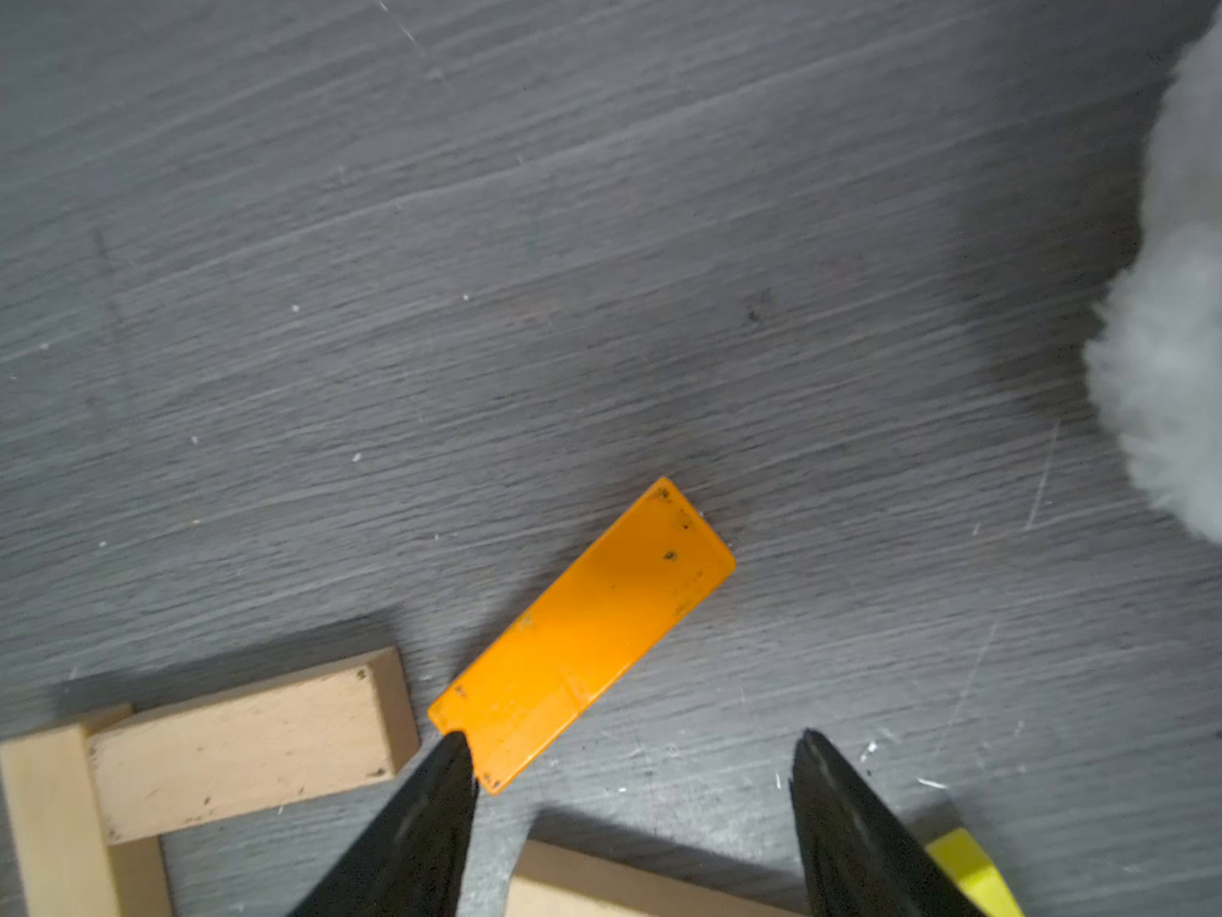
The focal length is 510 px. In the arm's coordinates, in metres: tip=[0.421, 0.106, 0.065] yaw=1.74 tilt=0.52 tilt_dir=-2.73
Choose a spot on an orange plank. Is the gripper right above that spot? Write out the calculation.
Orange plank: at (661, 558)
Going straight down, the gripper lands at: (673, 662)
Error right in the picture ≈ -0.002 m
Error up in the picture ≈ 0.029 m
Picture right, in the arm's axes = (cos(yaw), sin(yaw)) = (cos(1.74), sin(1.74)) = (-0.168, 0.986)
Picture up, in the arm's axes = (-sin(yaw), cos(yaw)) = (-0.986, -0.168)
Move = error right · picture right + error up · picture up = -0.002 · (-0.168, 0.986) + 0.029 · (-0.986, -0.168) = (-0.028, -0.007) m
Target = tip + move = (0.421, 0.106) + (-0.028, -0.007) = (0.393, 0.099) m
Distance to move = √((-0.028)² + (-0.007)²) = 0.029 m
Lined up (within 0.02 m)? 0.029 ≥ 0.02, so no
